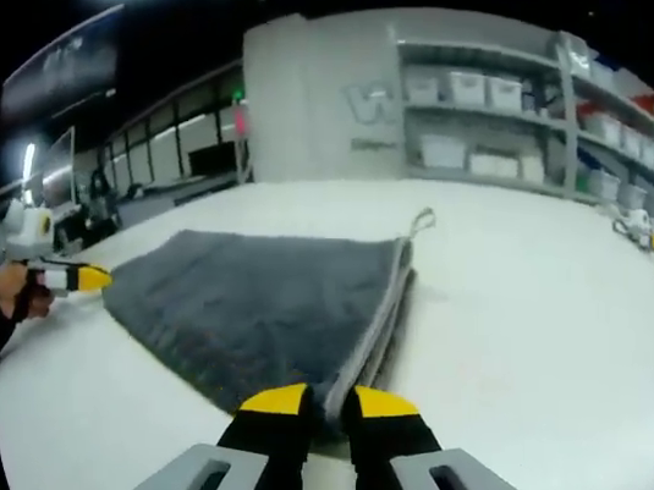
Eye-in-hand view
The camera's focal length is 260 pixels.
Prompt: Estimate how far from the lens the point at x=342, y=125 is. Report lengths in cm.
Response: 246 cm.

